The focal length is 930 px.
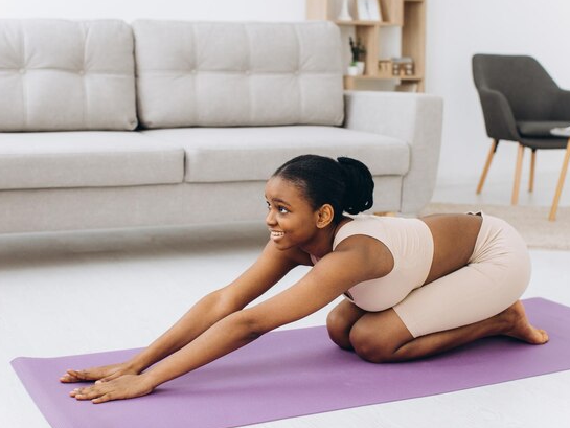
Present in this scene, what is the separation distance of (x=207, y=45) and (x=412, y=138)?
991 mm

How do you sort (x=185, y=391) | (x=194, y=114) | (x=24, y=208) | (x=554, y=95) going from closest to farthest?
(x=185, y=391) → (x=24, y=208) → (x=194, y=114) → (x=554, y=95)

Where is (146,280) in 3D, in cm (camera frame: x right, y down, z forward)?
(-47, 23, 316)

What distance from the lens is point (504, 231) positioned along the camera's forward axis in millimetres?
2427

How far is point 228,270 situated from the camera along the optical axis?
334 cm

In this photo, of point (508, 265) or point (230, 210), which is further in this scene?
point (230, 210)

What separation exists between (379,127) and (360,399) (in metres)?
2.16

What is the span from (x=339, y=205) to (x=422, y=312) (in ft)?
1.21

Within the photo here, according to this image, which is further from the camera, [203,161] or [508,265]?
[203,161]

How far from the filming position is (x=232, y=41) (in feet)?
13.5

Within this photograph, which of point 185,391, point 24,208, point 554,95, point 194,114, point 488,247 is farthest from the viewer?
point 554,95

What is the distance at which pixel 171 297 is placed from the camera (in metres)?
2.94

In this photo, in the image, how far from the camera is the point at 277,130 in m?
3.94

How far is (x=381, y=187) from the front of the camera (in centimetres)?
378

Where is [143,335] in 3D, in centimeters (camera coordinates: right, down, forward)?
(-38, 33, 252)

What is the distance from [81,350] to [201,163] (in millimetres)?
1203

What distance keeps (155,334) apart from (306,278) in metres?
0.68

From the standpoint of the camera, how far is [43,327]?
259cm

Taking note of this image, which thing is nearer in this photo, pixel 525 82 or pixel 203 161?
pixel 203 161

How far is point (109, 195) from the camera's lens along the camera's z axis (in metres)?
3.34

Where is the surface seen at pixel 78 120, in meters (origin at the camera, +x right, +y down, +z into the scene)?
(-0.84, -0.38, 3.77)

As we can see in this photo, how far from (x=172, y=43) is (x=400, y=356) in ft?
7.15

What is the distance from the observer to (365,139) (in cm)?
376
